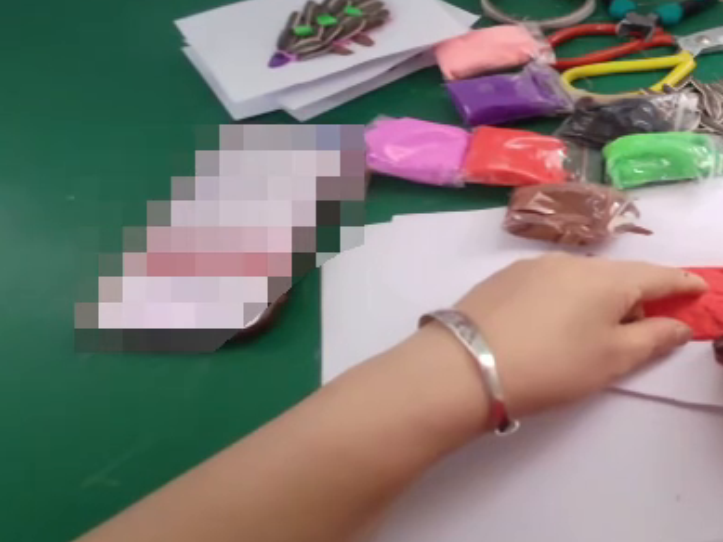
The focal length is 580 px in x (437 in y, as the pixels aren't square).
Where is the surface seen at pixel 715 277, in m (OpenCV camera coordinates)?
(0.167, 0.013, 0.268)

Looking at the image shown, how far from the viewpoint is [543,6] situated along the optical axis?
1.402ft

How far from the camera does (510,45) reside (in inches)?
14.89

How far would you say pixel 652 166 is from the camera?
0.290 metres

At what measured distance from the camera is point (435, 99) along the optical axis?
0.386 m

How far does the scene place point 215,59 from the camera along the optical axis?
41.9 centimetres

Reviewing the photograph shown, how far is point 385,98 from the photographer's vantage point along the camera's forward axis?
404 mm

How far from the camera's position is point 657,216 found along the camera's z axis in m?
0.294

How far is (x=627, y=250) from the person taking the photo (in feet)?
0.960

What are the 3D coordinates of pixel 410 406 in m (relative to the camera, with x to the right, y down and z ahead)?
(0.016, 0.056, 0.210)

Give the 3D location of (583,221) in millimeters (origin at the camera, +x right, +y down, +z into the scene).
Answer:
(102, -29, 291)

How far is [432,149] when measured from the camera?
1.115ft
